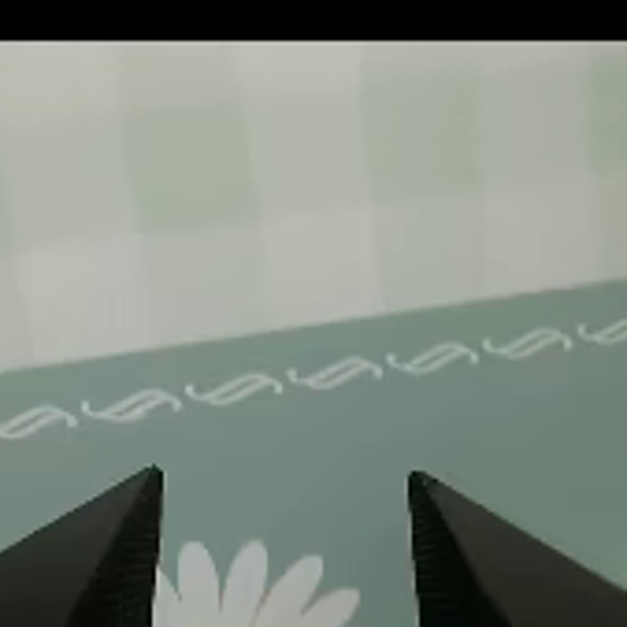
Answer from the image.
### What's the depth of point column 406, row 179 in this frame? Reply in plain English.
Relative to the camera, point column 406, row 179 sits at a depth of 12.1 inches.

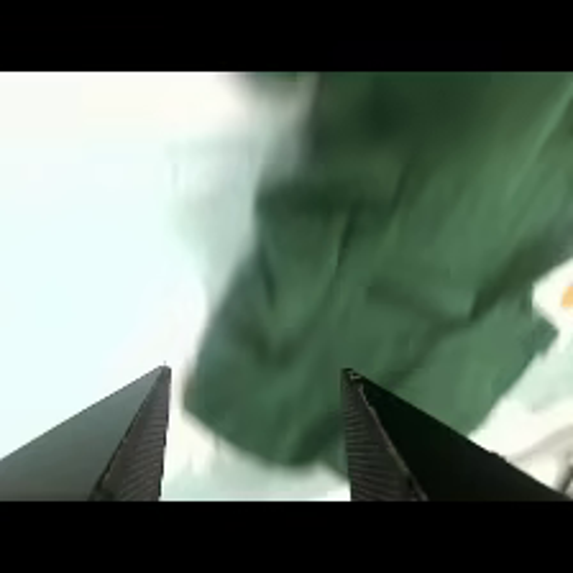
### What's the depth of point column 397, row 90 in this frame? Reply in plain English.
Relative to the camera, point column 397, row 90 sits at a depth of 11.1 inches.

